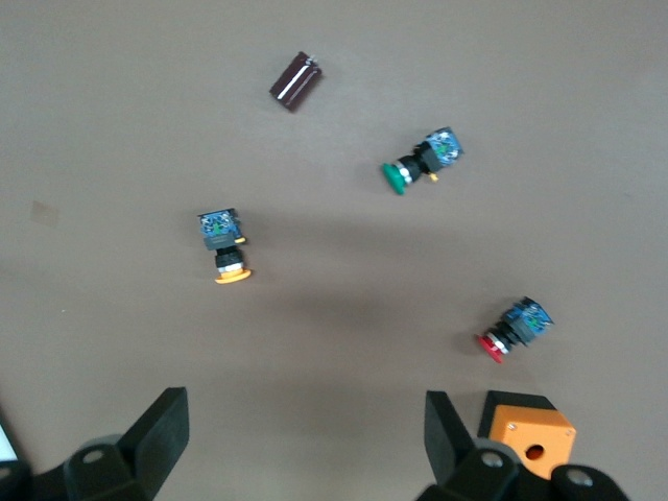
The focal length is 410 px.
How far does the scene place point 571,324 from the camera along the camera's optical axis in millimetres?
478

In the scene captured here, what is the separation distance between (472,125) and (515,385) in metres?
0.316

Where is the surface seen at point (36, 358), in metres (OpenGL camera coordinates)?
(-0.370, -0.131, -0.492)

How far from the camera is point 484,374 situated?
0.493 meters

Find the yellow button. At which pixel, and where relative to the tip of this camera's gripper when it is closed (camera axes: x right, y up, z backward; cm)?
(224, 254), offset (-10.9, 5.8, -27.1)

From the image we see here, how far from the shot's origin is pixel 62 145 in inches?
17.18

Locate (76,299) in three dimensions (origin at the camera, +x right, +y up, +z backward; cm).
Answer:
(-30.8, -5.6, -47.5)

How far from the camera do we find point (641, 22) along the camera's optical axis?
0.406 metres

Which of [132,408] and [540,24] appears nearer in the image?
[540,24]

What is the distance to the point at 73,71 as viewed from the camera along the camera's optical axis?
0.420 m

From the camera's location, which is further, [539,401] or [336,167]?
[539,401]

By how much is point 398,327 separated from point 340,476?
0.221m

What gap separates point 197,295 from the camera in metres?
0.474

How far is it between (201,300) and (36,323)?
20.6cm

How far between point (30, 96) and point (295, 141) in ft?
0.936

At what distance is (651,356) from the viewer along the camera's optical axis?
1.595 feet

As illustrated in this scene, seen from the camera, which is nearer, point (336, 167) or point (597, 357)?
point (336, 167)

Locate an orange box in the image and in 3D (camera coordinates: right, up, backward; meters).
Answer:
(527, 430), at (0.210, -0.196, -0.440)

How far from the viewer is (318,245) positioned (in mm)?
459
